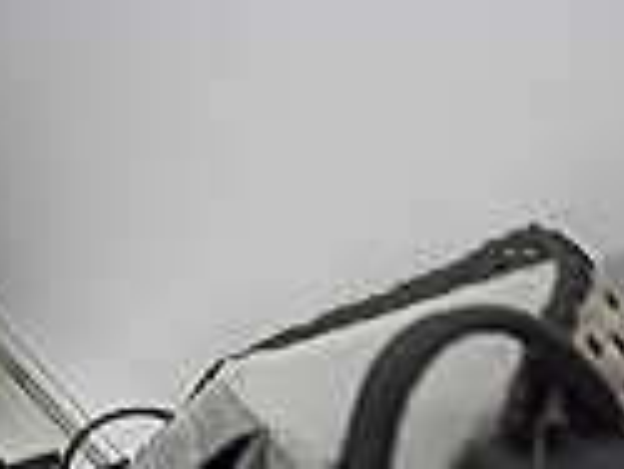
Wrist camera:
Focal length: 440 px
Input: What's the distance between point x=42, y=356 and point x=107, y=336? (Unit: inches) Answer in a sentence.
Output: The Euclidean distance from point x=42, y=356 to point x=107, y=336 measures 22.7 inches.
Input: What's the distance between point x=152, y=346 and point x=27, y=401? (Unit: inches) Answer in a sentence.
Output: The Euclidean distance from point x=152, y=346 to point x=27, y=401 measures 80.2 inches.
Input: What's the distance between point x=52, y=421 and point x=187, y=376? (Unit: inches) Answer in a sentence.
Output: The Euclidean distance from point x=52, y=421 to point x=187, y=376 measures 80.3 inches.
Input: Of point x=107, y=336 and point x=187, y=376, which one is farther from the camera? Answer in a sentence.
Output: Of point x=187, y=376 and point x=107, y=336, the one sitting further away is point x=107, y=336.
Input: From where the camera sits, does point x=52, y=421 lie nearer than point x=127, y=366? (yes/no)
Output: no
